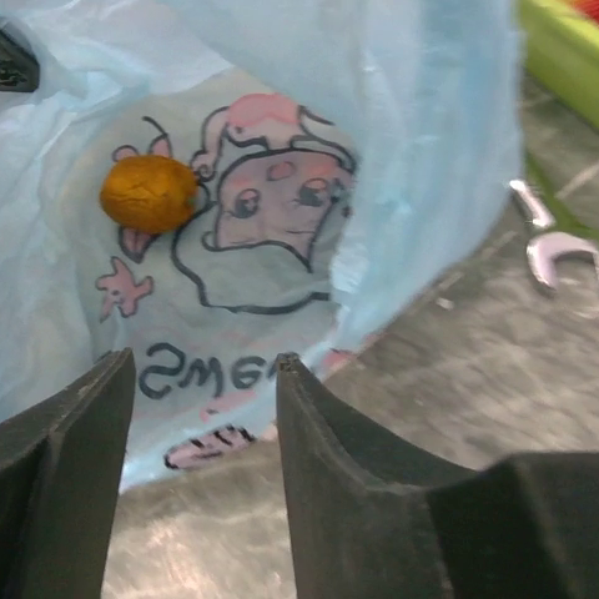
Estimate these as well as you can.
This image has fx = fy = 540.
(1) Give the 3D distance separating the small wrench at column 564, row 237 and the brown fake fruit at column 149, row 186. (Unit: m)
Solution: It's about 0.256 m.
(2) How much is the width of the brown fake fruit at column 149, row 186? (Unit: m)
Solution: About 0.067 m, judging by the image.
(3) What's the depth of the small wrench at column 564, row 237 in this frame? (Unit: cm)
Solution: It's roughly 30.0 cm from the lens.
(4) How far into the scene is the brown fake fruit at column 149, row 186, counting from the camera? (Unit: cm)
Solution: Around 37.2 cm.
